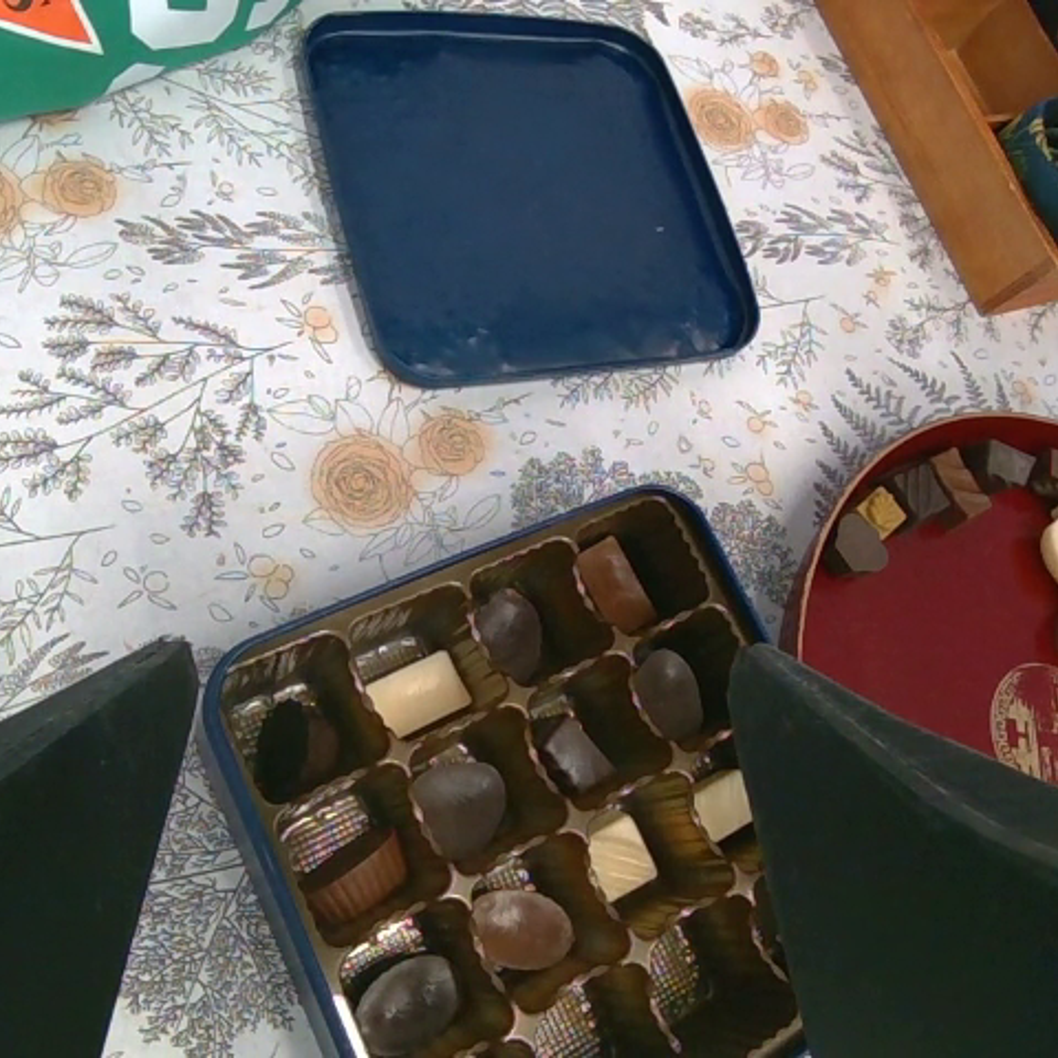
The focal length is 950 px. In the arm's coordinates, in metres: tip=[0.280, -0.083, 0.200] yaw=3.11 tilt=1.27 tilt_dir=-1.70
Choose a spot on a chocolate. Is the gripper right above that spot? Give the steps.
Chocolate: pixel (521, 920)
Spot straight below the gripper: (319, 782)
Error right in the picture ≈ 0.071 m
Error up in the picture ≈ -0.039 m
Picture right, in the arm's axes = (cos(yaw), sin(yaw)) = (cos(3.11), sin(3.11)) = (-1.000, 0.032)
Picture up, in the arm's axes = (-sin(yaw), cos(yaw)) = (-0.032, -1.000)
Move = error right × picture right + error up × picture up = 0.071 × (-1.000, 0.032) + (-0.039) × (-0.032, -1.000) = (-0.070, 0.041) m
Target = tip + move = (0.280, -0.083) + (-0.070, 0.041) = (0.210, -0.042) m
Distance to move = √((-0.070)² + 0.041²) = 0.081 m
Lined up (within 0.02 m)? 0.081 ≥ 0.02, so no
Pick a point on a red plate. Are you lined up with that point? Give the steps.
Red plate: pixel (922, 633)
Spot straight below the gripper: (319, 782)
Error right in the picture ≈ 0.265 m
Error up in the picture ≈ 0.078 m
Picture right, in the arm's axes = (cos(yaw), sin(yaw)) = (cos(3.11), sin(3.11)) = (-1.000, 0.032)
Picture up, in the arm's axes = (-sin(yaw), cos(yaw)) = (-0.032, -1.000)
Move = error right × picture right + error up × picture up = 0.265 × (-1.000, 0.032) + 0.078 × (-0.032, -1.000) = (-0.267, -0.070) m
Target = tip + move = (0.280, -0.083) + (-0.267, -0.070) = (0.013, -0.153) m
Distance to move = √((-0.267)² + (-0.070)²) = 0.276 m
Lined up (within 0.02 m)? 0.276 ≥ 0.02, so no
